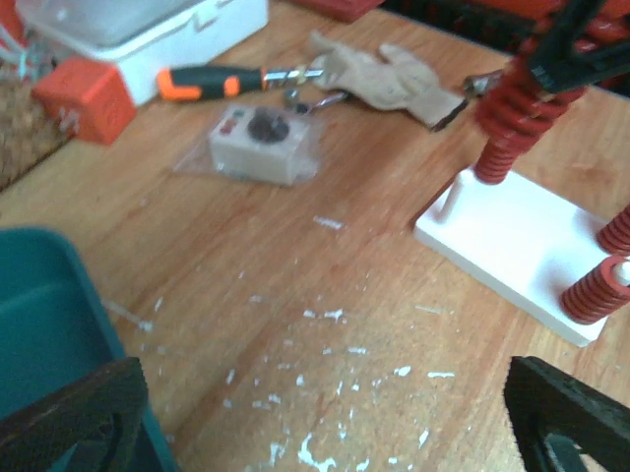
[request] How far does the hand need to go straight ahead to be even with the screwdriver at (198, 83) (inches)? Leave out the unit.
[reply] 15.0
[request] how much to nudge the hand left or right for the glove at (401, 84)
(in inches) Leave out the unit. Positive means right.
[reply] +3.5
[request] wrist cam: the screwdriver at (198, 83) above or below the jaws' center line, how far
(in inches) Leave out the unit. Positive means down.
[reply] -1.9
[request] How much further along its pointing direction must the tool tip go to reach the level of the orange block at (84, 93) (inches)? Leave out the unit.
[reply] 12.1
[request] Where does the spring at (602, 290) sit, left or right, with respect to the gripper?
[reply] right
[request] Robot, how far forward along the gripper's axis is the spring at (602, 290) from your fingertips (inches)? Leave out the unit.
[reply] 5.6
[request] how far should the hand go to the side and up or down to be in front of the orange block at (84, 93)
(in inches) Leave out the unit. Positive means right and down.
[reply] -9.0, -1.7
[request] Gripper needs to go left or right to reach the screwdriver at (198, 83)?
[reply] left
